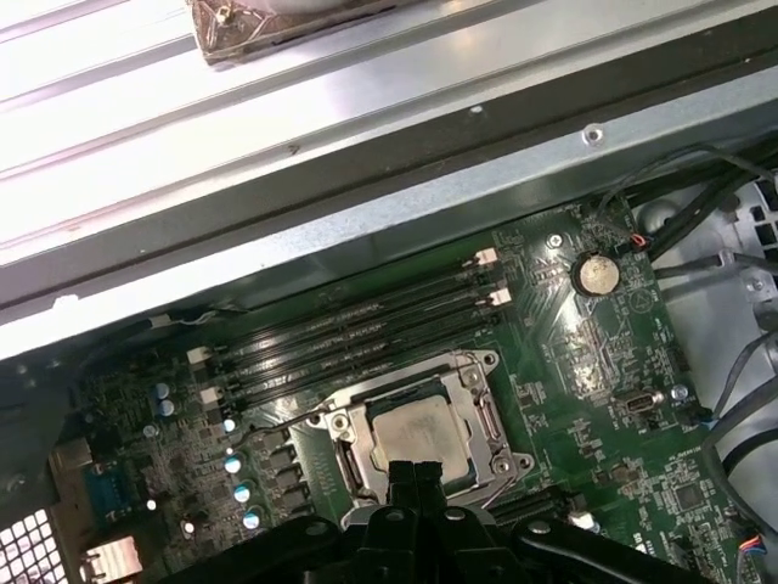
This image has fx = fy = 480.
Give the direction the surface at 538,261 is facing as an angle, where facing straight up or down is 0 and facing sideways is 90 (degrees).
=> 2 deg
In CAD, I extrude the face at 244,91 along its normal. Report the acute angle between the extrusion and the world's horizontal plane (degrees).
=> 90 deg
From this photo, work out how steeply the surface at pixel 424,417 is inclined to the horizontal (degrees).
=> 4 deg
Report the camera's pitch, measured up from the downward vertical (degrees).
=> 5 deg
